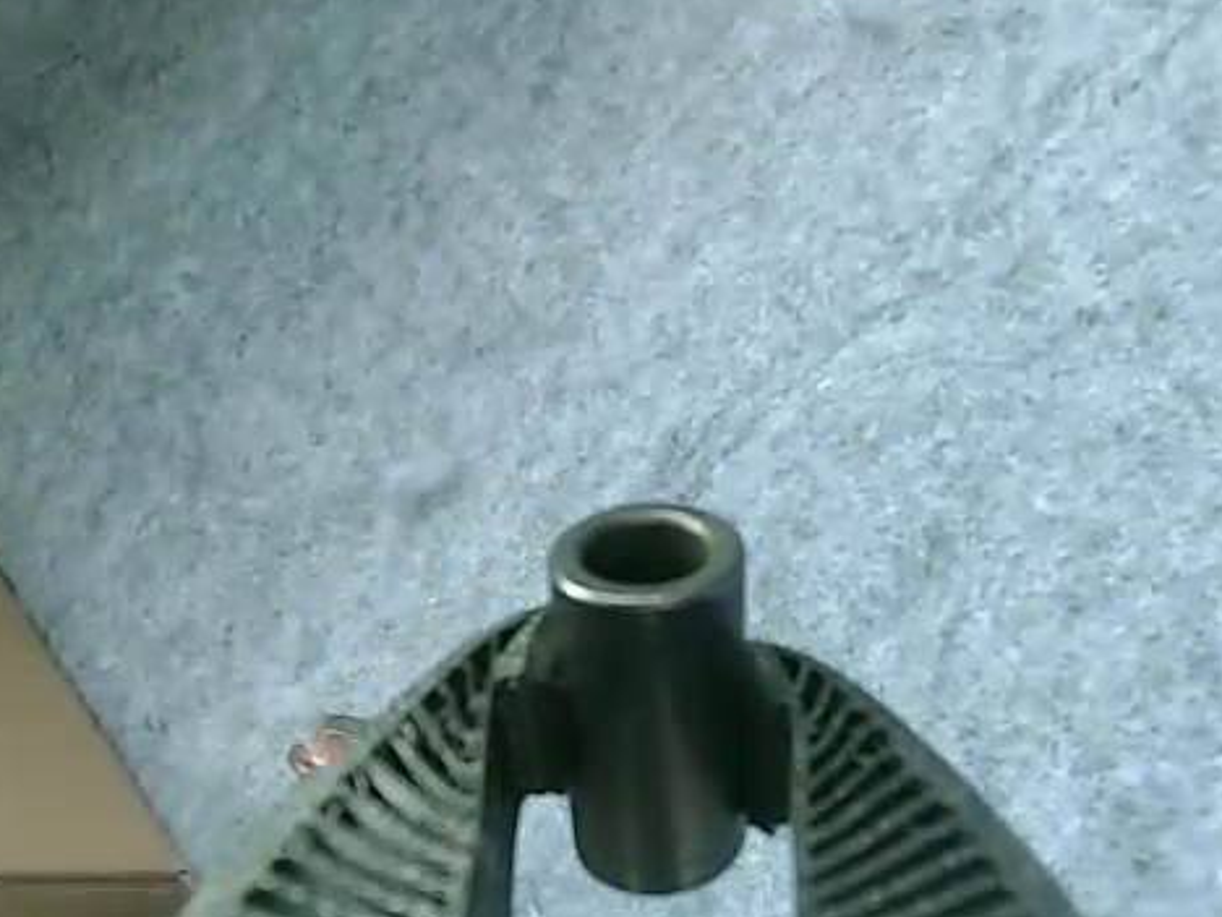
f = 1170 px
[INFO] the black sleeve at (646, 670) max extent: 3.8 cm
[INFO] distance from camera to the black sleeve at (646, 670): 10.6 cm
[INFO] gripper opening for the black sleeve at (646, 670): 2.4 cm
